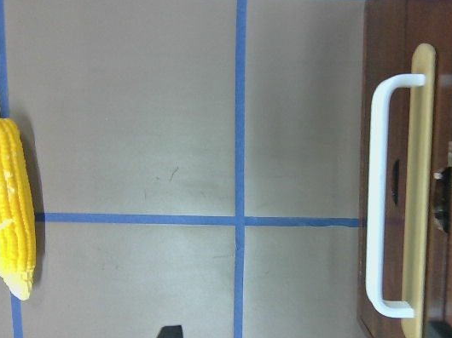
To line up with the white handle, the gripper must shift right.
Along the gripper's pointing direction, the white handle lies ahead of the fingertips by 11.2 centimeters.
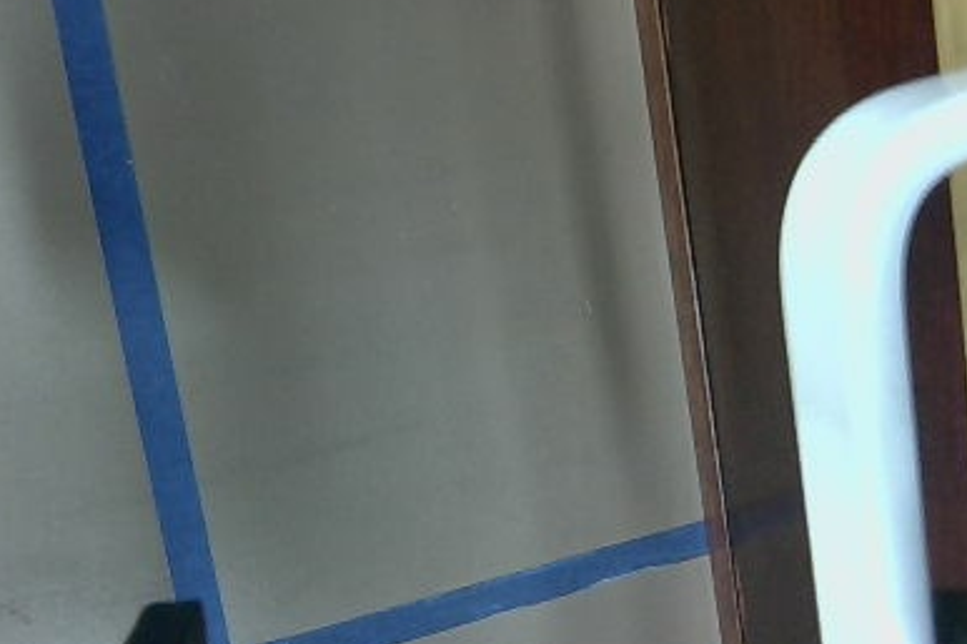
To line up with the white handle, the gripper must shift right.
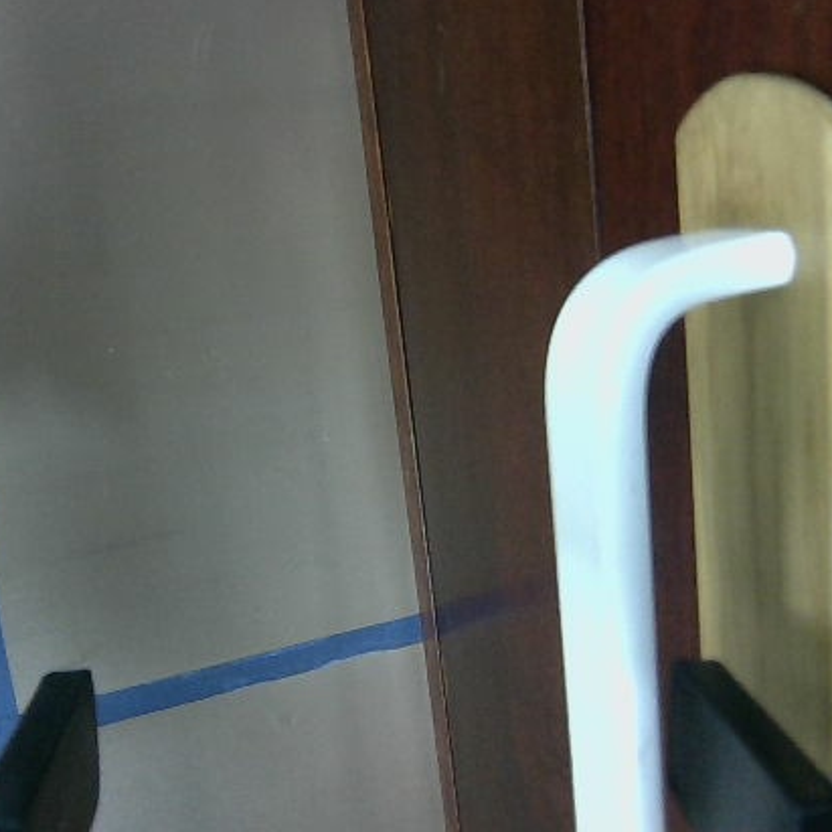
To line up with the white handle, the gripper must shift right.
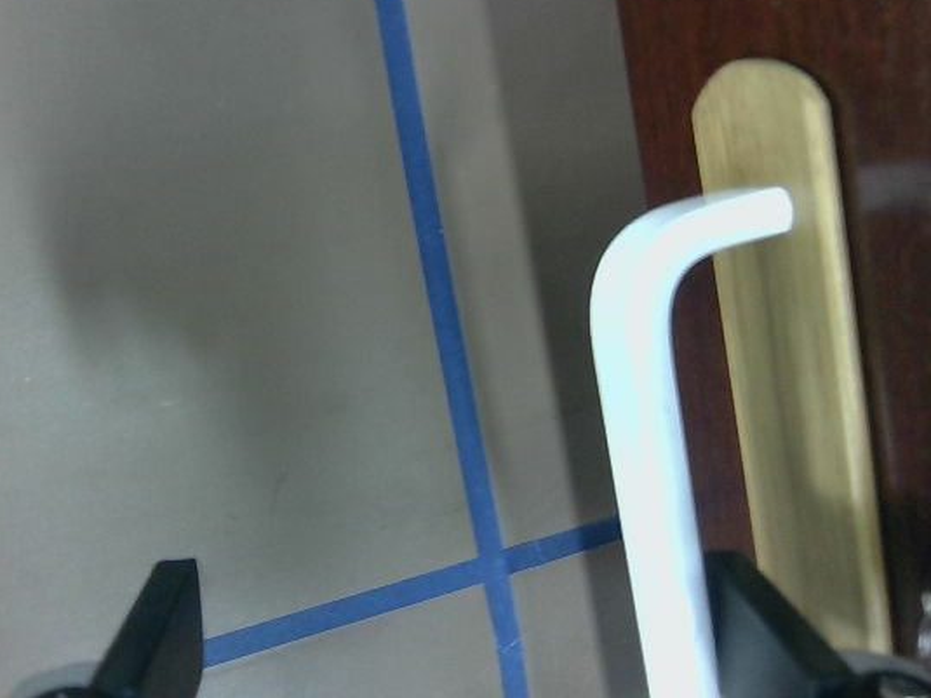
To line up with the white handle, the gripper must shift right.
